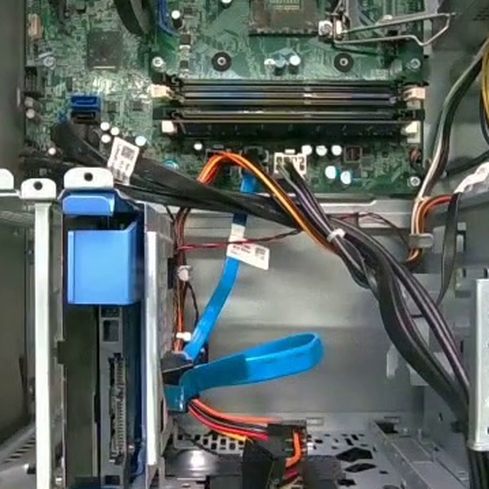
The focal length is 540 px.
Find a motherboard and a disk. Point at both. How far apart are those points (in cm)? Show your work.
Motherboard: at (284, 21), depth ≈ 32.7 cm
Disk: at (111, 402), depth ≈ 19.7 cm
Offset in the image plane ≈ 21.3 cm
Depth offset = 32.7 - 19.7 = 13.0 cm
Straight-line distance = sqrt(offset in the image plane^2 + depth offset^2) = sqrt(21.3^2 + 13.0^2) = 25.0 cm
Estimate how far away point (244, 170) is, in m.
0.294
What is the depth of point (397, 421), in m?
0.348
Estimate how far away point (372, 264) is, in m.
0.270
